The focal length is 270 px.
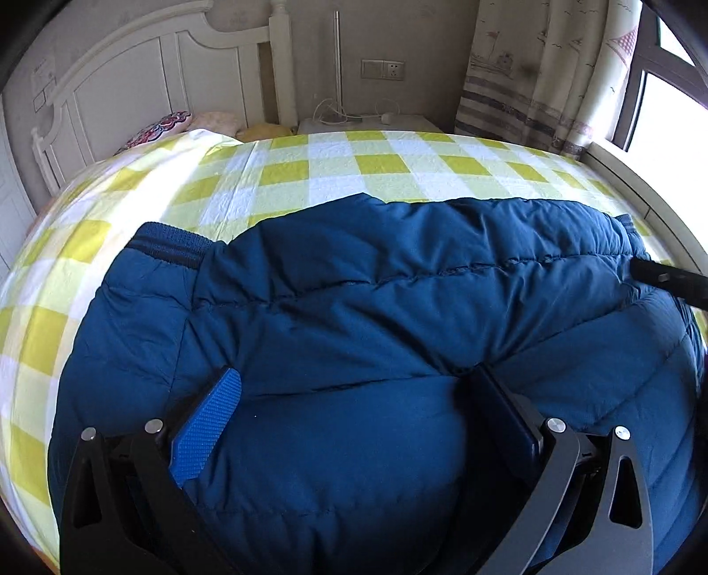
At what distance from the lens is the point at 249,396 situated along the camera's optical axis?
0.109 meters

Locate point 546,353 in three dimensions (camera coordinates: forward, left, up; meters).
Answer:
(0.106, -0.092, -0.028)

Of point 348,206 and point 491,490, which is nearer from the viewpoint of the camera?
point 491,490

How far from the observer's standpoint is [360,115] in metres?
0.897

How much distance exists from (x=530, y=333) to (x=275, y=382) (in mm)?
120

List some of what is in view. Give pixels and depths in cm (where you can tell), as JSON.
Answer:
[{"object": "ribbed cuff", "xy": [171, 246], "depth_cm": 14.4}, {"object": "blue padded jacket", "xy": [354, 301], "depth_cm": 11.9}, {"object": "yellow-checked bedspread", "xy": [336, 177], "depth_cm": 28.5}, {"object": "headboard", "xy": [133, 71]}]

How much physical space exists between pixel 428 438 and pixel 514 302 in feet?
0.246

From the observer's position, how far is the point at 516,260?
0.410ft

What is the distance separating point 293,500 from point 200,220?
10.38 inches

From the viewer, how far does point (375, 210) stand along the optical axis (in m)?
0.135

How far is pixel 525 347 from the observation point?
11.1 cm

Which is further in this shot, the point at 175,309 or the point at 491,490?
the point at 175,309

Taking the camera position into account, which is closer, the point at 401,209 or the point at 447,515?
the point at 447,515

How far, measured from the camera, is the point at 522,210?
14.4 cm

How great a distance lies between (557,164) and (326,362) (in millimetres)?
545

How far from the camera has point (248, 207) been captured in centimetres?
25.4

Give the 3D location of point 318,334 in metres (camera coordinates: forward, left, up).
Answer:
(0.116, 0.016, -0.017)

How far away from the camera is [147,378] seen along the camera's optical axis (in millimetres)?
98
